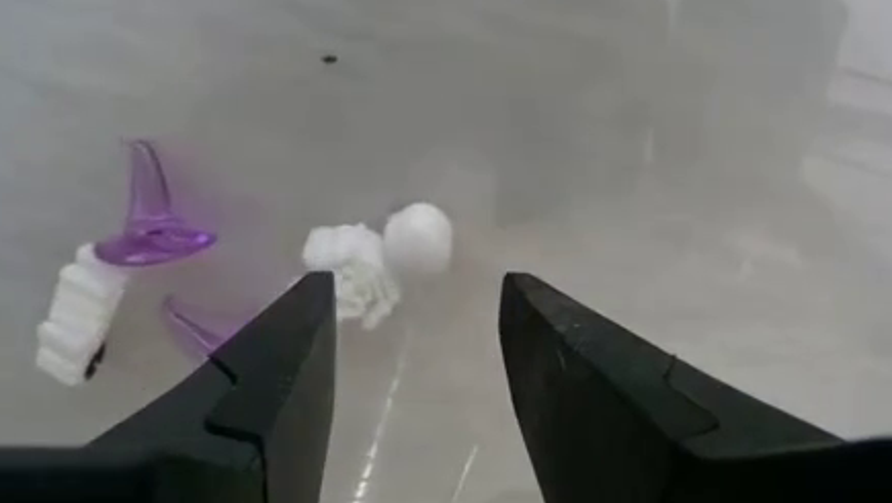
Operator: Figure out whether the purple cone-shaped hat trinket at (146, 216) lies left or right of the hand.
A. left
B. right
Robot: A
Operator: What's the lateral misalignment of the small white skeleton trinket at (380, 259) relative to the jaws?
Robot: 9 millimetres left.
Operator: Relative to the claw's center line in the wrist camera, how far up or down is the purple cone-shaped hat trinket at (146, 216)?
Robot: 6 millimetres up.
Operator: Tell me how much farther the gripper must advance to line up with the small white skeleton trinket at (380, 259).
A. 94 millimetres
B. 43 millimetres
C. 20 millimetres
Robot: C
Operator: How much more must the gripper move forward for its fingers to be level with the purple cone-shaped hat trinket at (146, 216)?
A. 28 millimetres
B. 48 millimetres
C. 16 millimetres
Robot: A
